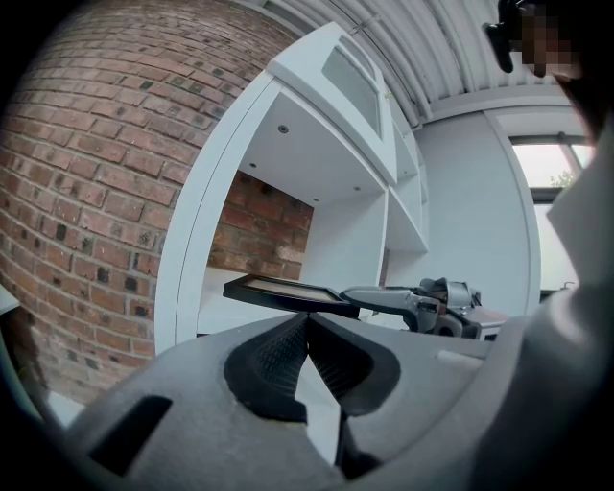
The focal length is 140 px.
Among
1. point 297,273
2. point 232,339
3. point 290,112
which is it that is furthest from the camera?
point 297,273

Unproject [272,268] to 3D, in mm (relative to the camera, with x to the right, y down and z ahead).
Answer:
(-110, 78, 452)

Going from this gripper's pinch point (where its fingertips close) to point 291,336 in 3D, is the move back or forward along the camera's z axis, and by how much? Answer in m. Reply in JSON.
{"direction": "back", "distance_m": 0.029}

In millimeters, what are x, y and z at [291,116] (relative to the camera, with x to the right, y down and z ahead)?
(-21, -165, 152)

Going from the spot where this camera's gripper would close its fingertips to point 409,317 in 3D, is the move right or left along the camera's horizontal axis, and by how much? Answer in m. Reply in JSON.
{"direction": "right", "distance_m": 0.104}

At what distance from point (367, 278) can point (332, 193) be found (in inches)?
8.23

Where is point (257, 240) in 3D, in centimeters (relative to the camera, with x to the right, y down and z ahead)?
(-14.9, -1.0, 41.9)

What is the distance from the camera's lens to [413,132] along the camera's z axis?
1146mm

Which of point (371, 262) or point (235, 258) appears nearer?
point (371, 262)

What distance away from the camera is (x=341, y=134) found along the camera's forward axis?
0.587ft

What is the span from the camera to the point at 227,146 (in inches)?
3.65

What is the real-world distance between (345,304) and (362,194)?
0.805 feet

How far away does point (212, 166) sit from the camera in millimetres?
87

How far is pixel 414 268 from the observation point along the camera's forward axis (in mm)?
743

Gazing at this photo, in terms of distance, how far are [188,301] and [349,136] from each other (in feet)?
0.886

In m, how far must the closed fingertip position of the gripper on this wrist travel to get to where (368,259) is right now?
0.196

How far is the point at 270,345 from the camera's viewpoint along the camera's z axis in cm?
6.4

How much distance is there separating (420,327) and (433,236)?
891 millimetres

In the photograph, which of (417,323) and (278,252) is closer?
(417,323)

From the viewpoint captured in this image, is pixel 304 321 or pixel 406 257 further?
pixel 406 257

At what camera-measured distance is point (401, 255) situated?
825mm

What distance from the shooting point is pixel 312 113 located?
0.479ft

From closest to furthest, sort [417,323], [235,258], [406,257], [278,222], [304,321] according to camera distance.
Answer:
[304,321], [417,323], [235,258], [278,222], [406,257]

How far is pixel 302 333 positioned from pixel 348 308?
8.9cm

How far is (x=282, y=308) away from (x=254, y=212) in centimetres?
33.2

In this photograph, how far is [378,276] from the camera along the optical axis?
9.95 inches

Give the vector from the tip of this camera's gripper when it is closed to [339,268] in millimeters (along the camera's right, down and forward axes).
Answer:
(63, 2, 210)
